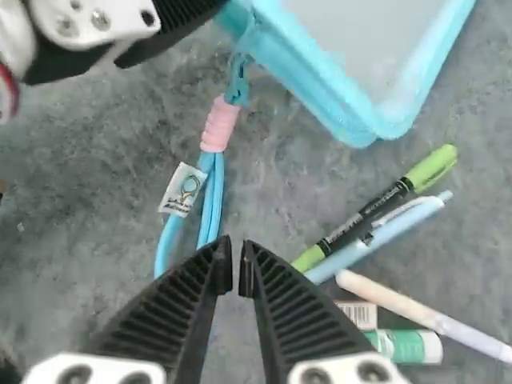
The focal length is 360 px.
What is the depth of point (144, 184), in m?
0.224
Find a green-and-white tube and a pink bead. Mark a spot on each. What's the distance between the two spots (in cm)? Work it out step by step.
Green-and-white tube: at (401, 344), depth ≈ 22.8 cm
Pink bead: at (219, 123), depth ≈ 21.5 cm
Difference across the image ≈ 17.7 cm
Depth difference = 22.8 − 21.5 = 1.3 cm
Total distance = √(difference across the image² + depth difference²) = √(17.7² + 1.3²) = 17.7 cm
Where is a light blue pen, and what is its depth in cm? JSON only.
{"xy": [379, 232], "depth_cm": 23.7}
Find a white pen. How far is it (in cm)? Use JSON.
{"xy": [415, 311], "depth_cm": 23.8}
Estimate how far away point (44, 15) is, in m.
0.096
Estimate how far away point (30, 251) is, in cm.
21.4
